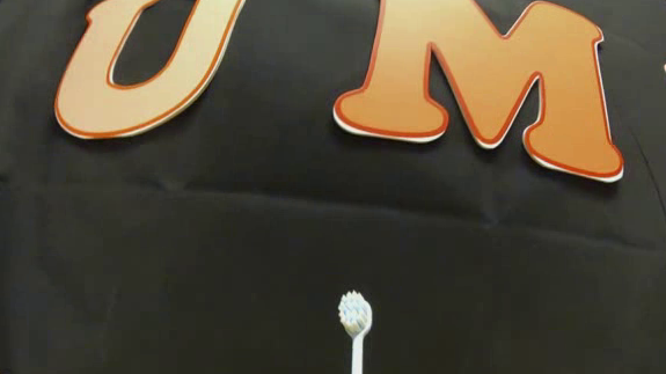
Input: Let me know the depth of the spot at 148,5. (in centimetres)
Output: 46.2cm
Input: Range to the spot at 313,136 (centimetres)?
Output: 40.8cm
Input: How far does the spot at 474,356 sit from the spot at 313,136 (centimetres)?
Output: 33.8cm
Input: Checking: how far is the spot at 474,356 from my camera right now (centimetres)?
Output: 35.8cm
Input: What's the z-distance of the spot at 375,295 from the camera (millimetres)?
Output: 370mm
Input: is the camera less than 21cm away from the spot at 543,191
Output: no
